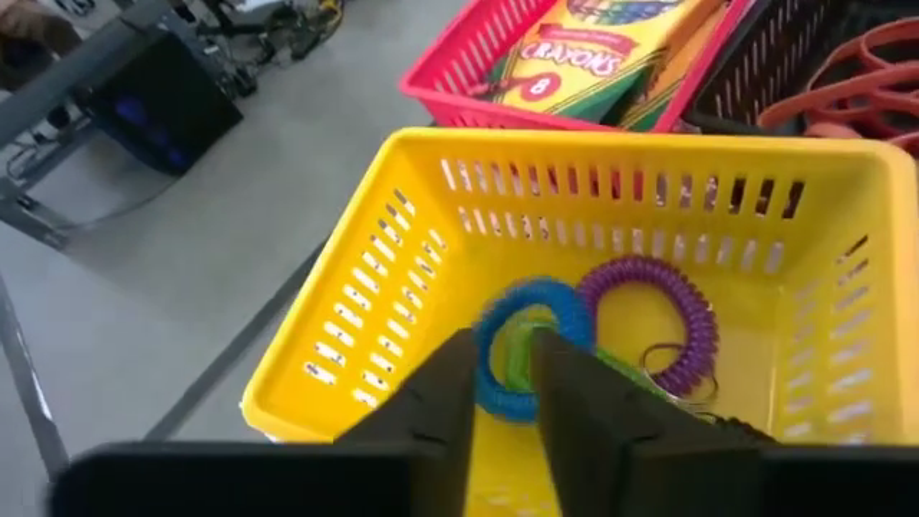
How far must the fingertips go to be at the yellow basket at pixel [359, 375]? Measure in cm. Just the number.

7

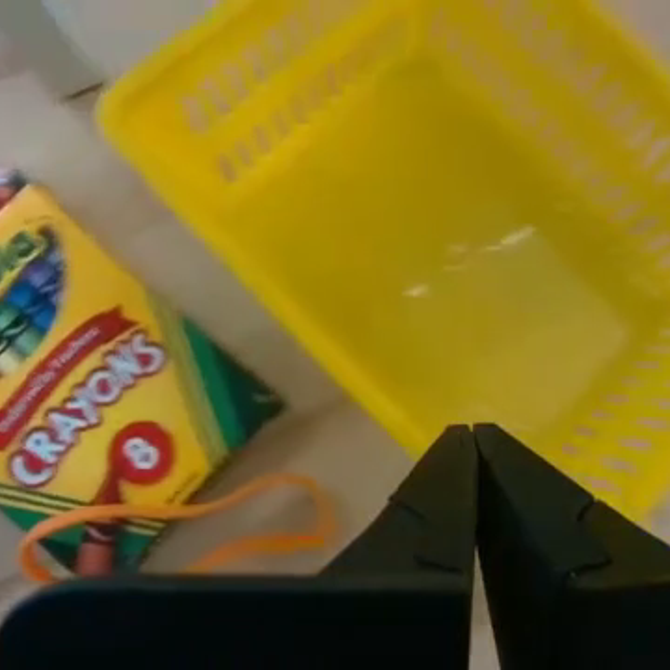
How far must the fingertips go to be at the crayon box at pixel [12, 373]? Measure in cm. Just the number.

14

